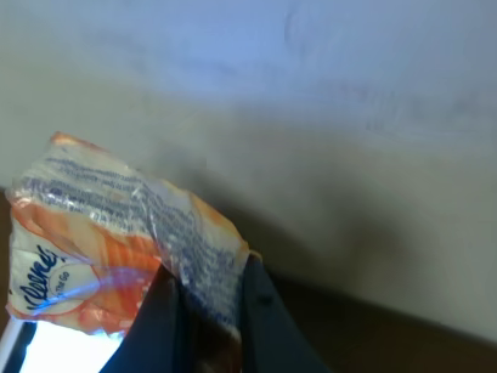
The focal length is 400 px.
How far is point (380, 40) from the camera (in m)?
0.133
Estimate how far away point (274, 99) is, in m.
0.160
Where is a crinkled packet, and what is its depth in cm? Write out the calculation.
Position in the image: (107, 222)
Opposite edges: (13, 225), (246, 253)
Apparent span = √((246 - 13)² + (253 - 225)²) = 235 px
Physical span ≈ 5.3 cm
Distance from the camera = focal length · physical span / apparent span = 400 · 5.3 / 235 = 9.0 cm
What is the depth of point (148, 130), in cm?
19.4
